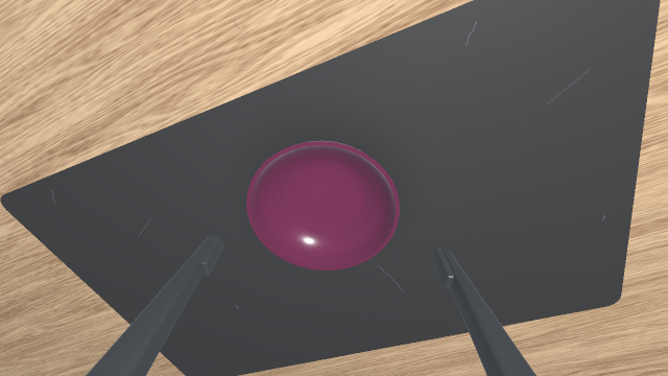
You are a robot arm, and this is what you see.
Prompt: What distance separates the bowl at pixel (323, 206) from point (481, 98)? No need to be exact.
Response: About 14 cm

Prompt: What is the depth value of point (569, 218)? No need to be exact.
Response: About 24 cm

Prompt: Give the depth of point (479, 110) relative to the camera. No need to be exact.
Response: About 20 cm

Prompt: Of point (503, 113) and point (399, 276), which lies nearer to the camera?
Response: Point (503, 113)

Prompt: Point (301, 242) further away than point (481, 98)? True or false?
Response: True

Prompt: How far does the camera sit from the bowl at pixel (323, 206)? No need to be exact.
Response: About 24 cm

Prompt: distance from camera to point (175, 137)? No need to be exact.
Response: About 22 cm

